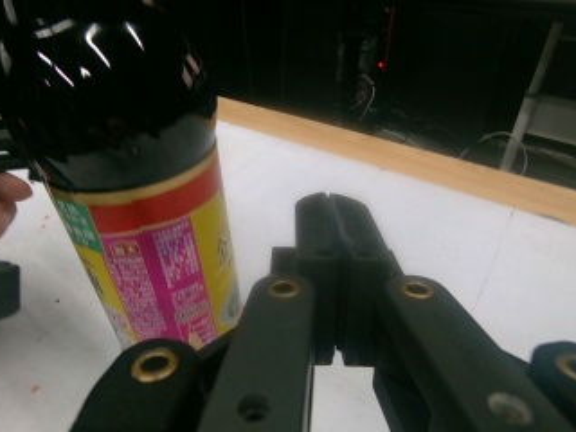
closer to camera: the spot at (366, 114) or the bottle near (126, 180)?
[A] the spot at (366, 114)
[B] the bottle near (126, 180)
[B]
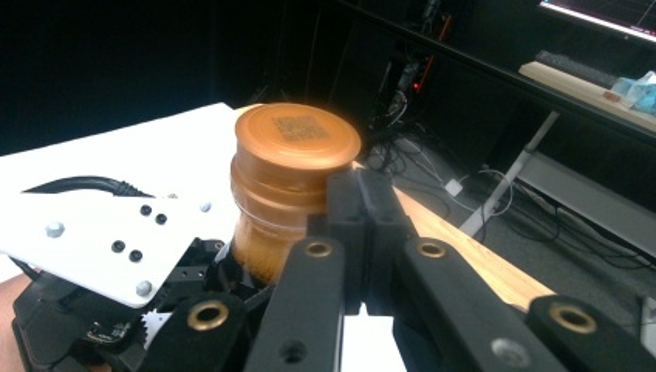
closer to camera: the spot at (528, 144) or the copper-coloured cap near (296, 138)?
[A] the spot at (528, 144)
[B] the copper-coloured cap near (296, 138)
[B]
